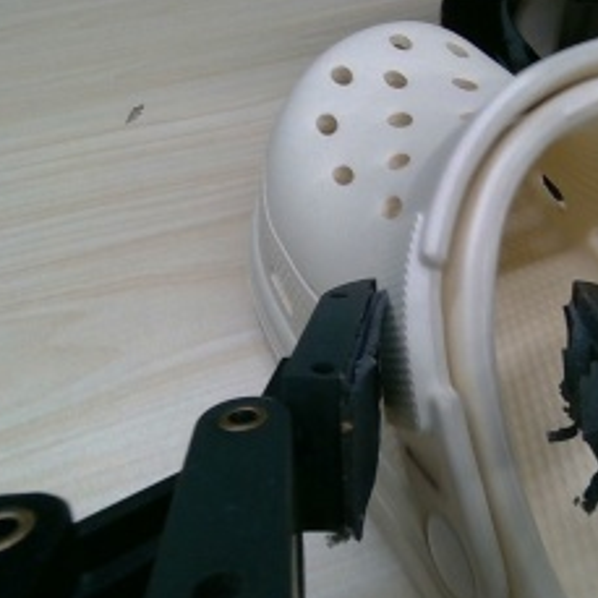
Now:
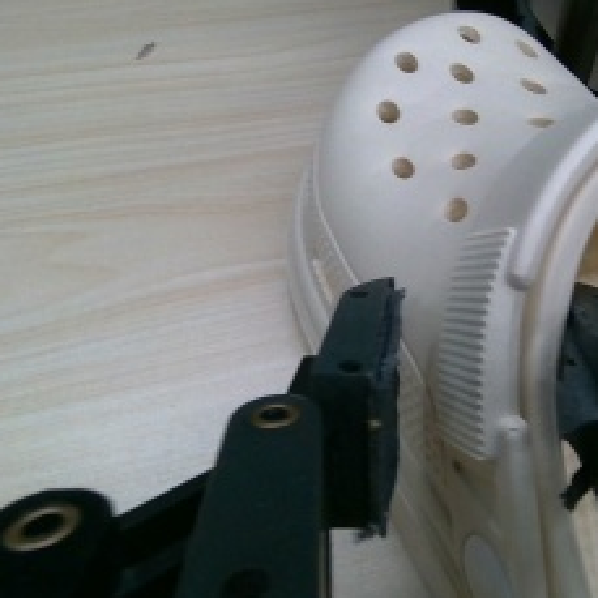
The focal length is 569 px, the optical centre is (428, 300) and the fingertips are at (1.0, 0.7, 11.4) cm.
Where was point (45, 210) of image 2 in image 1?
[42, 290]
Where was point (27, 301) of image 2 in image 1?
[28, 391]
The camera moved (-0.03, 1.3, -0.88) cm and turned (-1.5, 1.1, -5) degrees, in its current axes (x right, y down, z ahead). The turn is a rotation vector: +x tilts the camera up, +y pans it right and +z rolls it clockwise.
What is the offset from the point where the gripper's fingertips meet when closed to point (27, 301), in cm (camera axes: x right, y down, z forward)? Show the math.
In image 1: (28, 391)
Lens distortion: small
Corrected for the turn = (28, 391) rotated by (1.5, -1.1, 5) degrees = (7, 341)
Parallax in y = 341 − 301 = 40 px
Pixels from centre = 341 − 300 = 41 px
Depth = (focal length × move down − pixels from centre × move ahead) / parallax = (569 × 1.3 − 41 × (-0.88)) / 40 = (739.7 − (-36.08)) / 40 = 775.78 / 40 = 19.4 cm
Right of the camera = (x − centre x) × depth / focal length = (27 − 428) × 19.4 / 569 = -13.7 cm
Down from the camera = (y − centre y) × depth / focal length = (301 − 300) × 19.4 / 569 = 0.0 cm
From the fingertips = (right, down, depth) − fingertips = (-13.7, 0.0, 19.4) − (1.0, 0.7, 11.4) = (-14.7, -0.7, 8.0) cm
Would closing now pinch that exact spot? no
